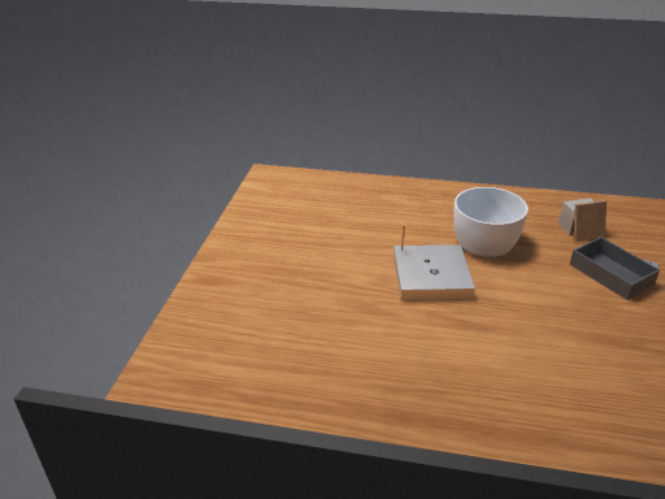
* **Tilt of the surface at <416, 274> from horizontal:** 0°
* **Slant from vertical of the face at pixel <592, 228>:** 19°
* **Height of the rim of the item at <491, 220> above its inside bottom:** 3 inches
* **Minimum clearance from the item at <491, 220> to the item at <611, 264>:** 4 inches
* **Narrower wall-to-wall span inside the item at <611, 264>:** 3 inches
